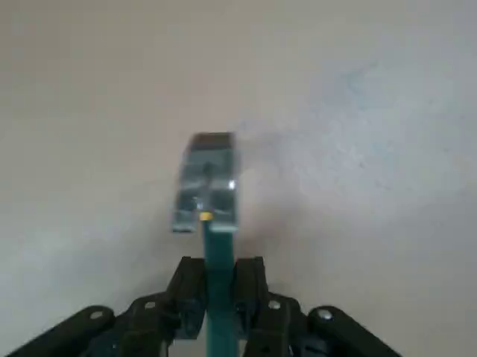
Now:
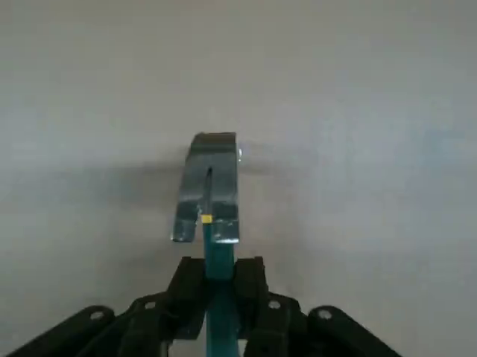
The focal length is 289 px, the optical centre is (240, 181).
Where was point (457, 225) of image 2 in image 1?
[405, 158]
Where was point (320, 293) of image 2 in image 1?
[295, 282]
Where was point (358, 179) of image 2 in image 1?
[285, 152]
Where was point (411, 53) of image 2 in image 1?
[285, 18]
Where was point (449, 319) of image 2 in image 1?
[443, 258]
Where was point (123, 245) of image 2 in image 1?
[83, 307]
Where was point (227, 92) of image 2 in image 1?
[131, 122]
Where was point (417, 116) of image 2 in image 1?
[317, 70]
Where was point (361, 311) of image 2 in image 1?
[345, 285]
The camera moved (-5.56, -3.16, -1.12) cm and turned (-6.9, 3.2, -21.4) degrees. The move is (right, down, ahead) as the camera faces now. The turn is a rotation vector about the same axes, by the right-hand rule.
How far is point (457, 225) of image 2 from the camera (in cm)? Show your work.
Match in image 1: (405, 158)
Lens distortion: small
Corrected for the turn = (405, 158) rotated by (6.9, -3.2, 21.4) degrees = (389, 182)
Shift in x = 389 - 457 = -68 px
Pixels from centre = 389 - 240 = 149 px
Depth = (focal length * move right - pixels from centre * move ahead) / shift = (289 * (-5.56) - 149 * (-1.12)) / (-68) = (-1606.84 - (-166.88)) / (-68) = -1439.96 / (-68) = 21.2 cm
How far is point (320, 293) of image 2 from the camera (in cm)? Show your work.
Match in image 1: (295, 282)
Lens distortion: small
Corrected for the turn = (295, 282) rotated by (6.9, -3.2, 21.4) degrees = (245, 254)
Shift in x = 245 - 320 = -75 px
Pixels from centre = 245 - 240 = 5 px
Depth = (focal length * move right - pixels from centre * move ahead) / shift = (289 * (-5.56) - 5 * (-1.12)) / (-75) = (-1606.84 - (-5.6)) / (-75) = -1601.24 / (-75) = 21.3 cm
